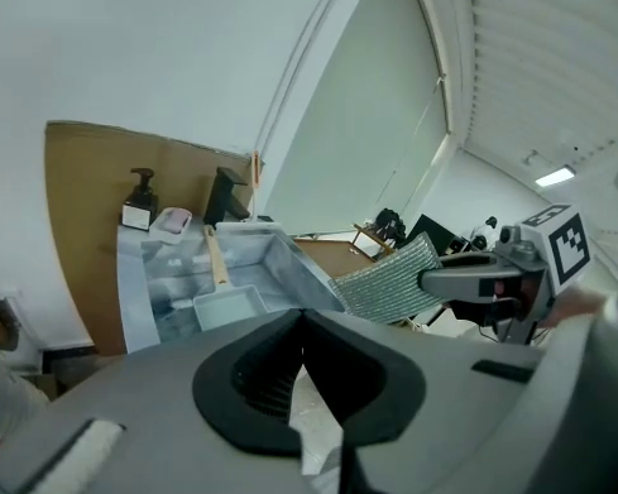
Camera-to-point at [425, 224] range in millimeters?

It's about 1563 millimetres away.

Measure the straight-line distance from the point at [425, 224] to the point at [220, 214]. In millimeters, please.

The distance is about 1671 millimetres.

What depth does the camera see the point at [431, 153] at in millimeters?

Its depth is about 2886 millimetres.

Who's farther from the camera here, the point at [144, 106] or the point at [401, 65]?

The point at [401, 65] is further away.

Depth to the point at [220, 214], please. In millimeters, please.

The point at [220, 214] sits about 500 millimetres away.

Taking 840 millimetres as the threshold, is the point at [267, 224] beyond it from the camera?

No.

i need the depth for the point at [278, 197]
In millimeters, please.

1146 millimetres from the camera.

